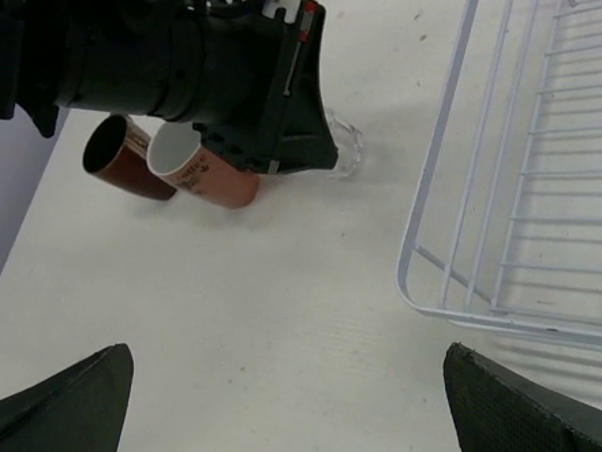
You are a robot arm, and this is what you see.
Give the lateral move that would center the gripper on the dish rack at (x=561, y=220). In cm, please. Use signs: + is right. 16.8
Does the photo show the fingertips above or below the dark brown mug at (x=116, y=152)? below
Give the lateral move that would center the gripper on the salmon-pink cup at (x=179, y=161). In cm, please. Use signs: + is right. -9.4
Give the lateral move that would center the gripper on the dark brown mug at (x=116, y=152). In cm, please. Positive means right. -17.1
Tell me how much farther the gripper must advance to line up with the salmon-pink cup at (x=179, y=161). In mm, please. 293
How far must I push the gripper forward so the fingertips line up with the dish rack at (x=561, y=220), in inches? 6.2
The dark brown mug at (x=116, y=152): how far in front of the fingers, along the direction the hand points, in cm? 35.8
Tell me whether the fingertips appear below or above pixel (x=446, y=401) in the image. above
